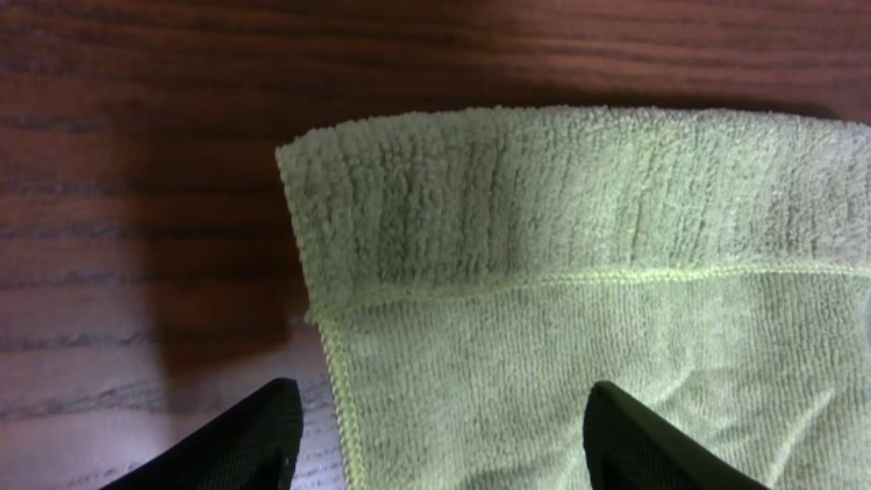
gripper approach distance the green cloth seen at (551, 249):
0.04 metres
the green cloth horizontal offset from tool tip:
0.03 metres right
